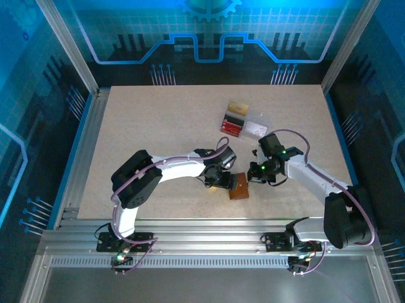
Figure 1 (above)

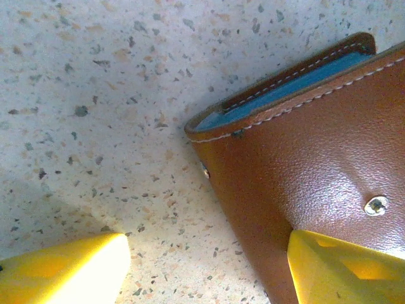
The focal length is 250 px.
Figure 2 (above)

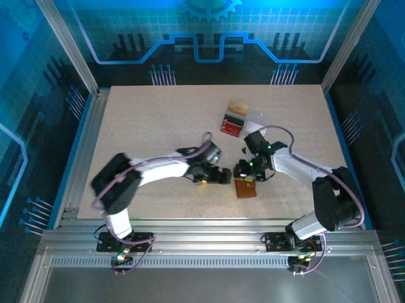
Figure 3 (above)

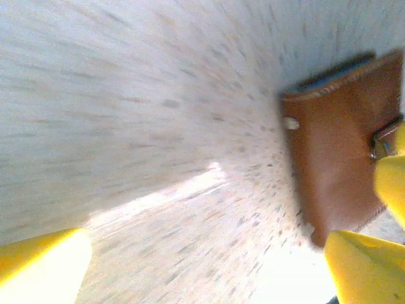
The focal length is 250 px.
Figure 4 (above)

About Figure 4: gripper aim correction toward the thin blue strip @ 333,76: right: 2.9 inches, up: 1.9 inches
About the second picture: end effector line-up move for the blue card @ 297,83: right: 1.2 inches, up: 2.2 inches
